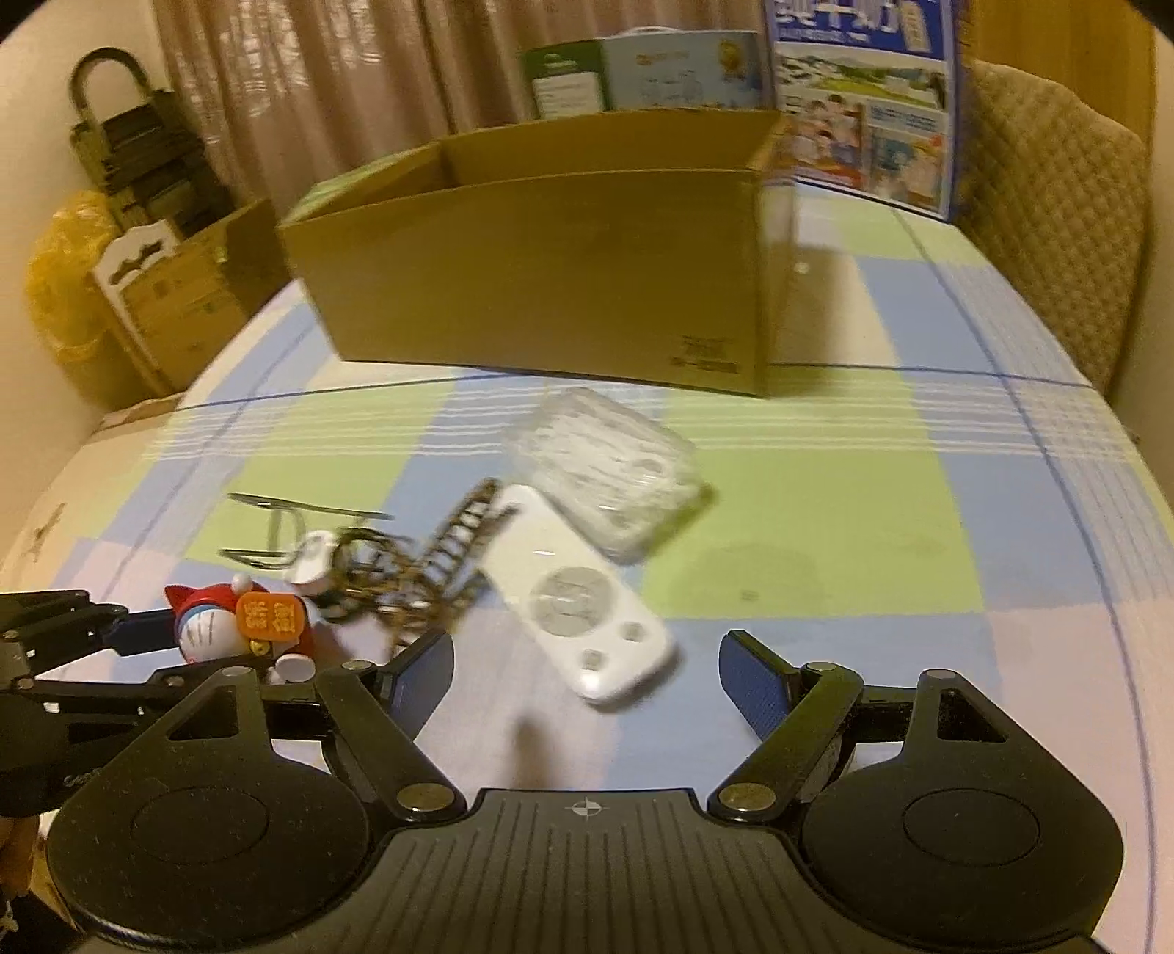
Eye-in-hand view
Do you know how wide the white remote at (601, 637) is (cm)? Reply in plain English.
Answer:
The true width of the white remote at (601, 637) is 4.1 centimetres.
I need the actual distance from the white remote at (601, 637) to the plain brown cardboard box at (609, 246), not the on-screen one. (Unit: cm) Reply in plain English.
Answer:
The Euclidean distance from the white remote at (601, 637) to the plain brown cardboard box at (609, 246) measures 18.8 centimetres.
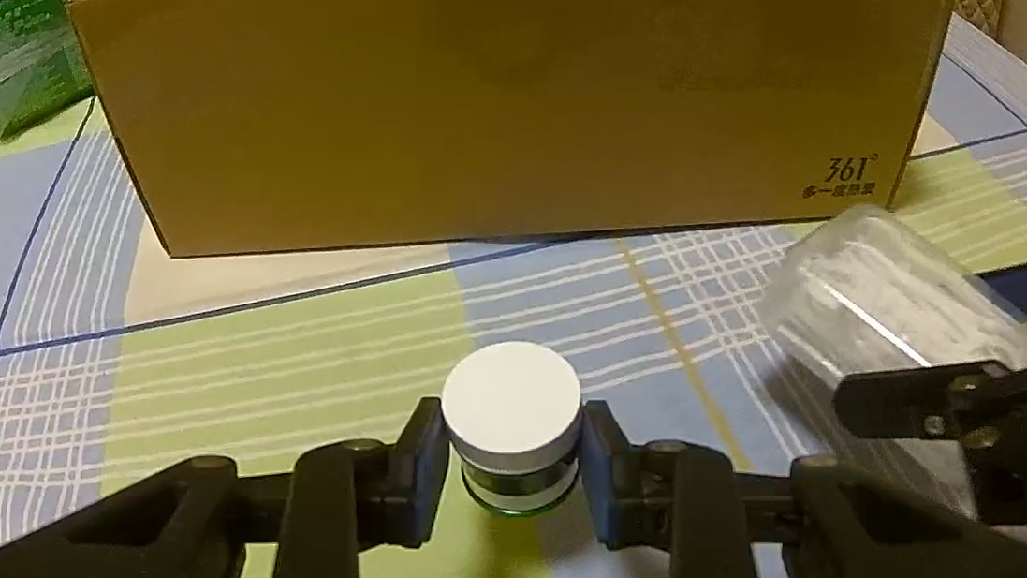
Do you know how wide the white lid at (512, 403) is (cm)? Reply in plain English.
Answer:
The true width of the white lid at (512, 403) is 2.9 centimetres.
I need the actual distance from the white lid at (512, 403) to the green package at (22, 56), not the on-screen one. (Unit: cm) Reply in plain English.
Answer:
The Euclidean distance from the white lid at (512, 403) to the green package at (22, 56) measures 40.7 centimetres.
